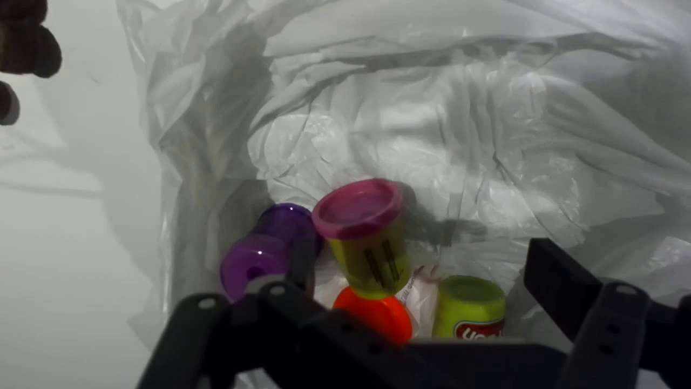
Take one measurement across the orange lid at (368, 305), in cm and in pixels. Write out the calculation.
Physical size ≈ 4.9 cm
Edges: (341, 290), (412, 329)
Size in the image = √((412 − 341)² + (329 − 290)²) = 81 px
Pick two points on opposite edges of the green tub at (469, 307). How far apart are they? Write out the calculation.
Physical size ≈ 3.8 cm
Edges: (436, 305), (505, 310)
Size in the image = √((505 − 436)² + (310 − 305)²) = 69 px
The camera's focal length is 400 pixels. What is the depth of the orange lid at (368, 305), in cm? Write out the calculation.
Depth = focal length × physical size ÷ size in the image = 400 × 4.9 ÷ 81 = 24.2 cm
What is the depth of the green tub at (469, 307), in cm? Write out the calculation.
Depth = focal length × physical size ÷ size in the image = 400 × 3.8 ÷ 69 = 22.0 cm
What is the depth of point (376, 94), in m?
0.214
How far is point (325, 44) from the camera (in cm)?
17.2
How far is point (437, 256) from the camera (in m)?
0.244
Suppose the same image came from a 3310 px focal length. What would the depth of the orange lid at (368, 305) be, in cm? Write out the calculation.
Depth = focal length × physical size ÷ size in the image = 3310 × 4.9 ÷ 81 = 200.2 cm
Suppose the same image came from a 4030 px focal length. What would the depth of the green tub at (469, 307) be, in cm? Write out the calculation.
Depth = focal length × physical size ÷ size in the image = 4030 × 3.8 ÷ 69 = 221.9 cm
